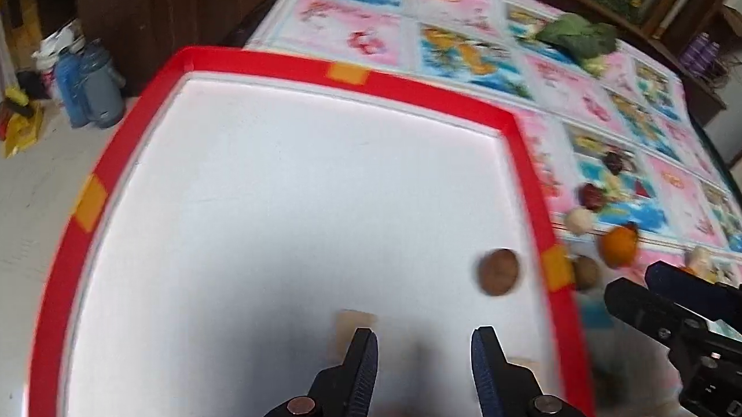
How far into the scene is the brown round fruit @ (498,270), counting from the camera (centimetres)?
Roughly 19.0 centimetres

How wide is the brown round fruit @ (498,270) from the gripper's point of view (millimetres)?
Roughly 24 millimetres

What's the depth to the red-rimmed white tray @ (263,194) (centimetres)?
Roughly 18.3 centimetres

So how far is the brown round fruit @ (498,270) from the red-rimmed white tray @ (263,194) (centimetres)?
Roughly 13.6 centimetres

